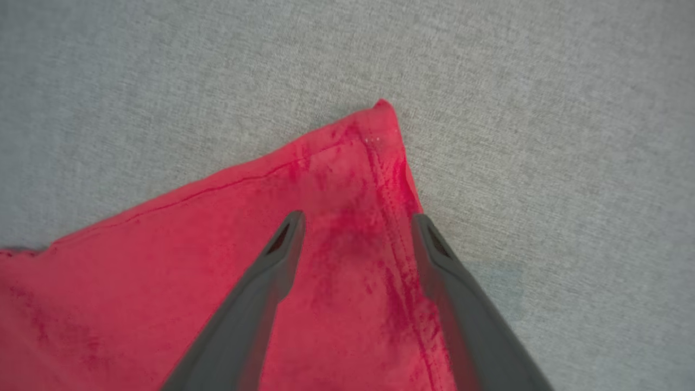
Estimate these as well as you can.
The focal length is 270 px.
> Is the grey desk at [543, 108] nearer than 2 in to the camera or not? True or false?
false
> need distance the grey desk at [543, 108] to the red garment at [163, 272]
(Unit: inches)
The distance is about 7.8 in.
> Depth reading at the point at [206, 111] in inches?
I'd say 4.8 in.
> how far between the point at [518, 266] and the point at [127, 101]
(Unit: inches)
I'd say 8.0 in.
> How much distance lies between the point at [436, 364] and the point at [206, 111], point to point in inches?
Approximately 6.5 in.
